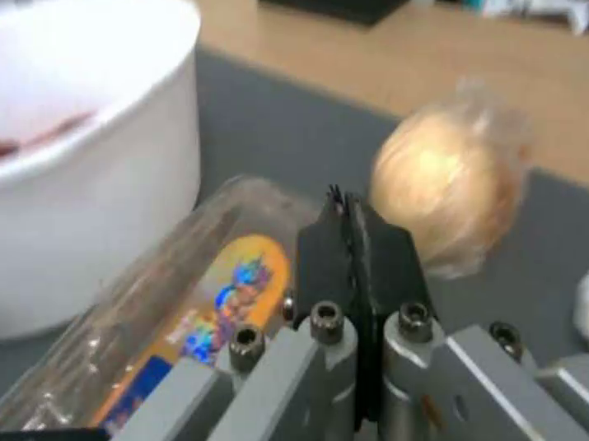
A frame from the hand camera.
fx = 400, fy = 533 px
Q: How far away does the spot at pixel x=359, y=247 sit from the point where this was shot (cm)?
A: Around 11.7 centimetres.
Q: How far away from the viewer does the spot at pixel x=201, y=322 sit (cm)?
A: It's 22.5 centimetres away.
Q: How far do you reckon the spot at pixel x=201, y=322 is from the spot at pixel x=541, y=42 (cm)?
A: roughly 43.2 centimetres
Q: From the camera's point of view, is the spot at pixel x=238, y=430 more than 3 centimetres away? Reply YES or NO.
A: YES
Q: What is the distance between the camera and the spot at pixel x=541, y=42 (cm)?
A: That's 43.3 centimetres.
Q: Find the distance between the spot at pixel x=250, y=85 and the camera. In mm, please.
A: Maybe 424 millimetres.
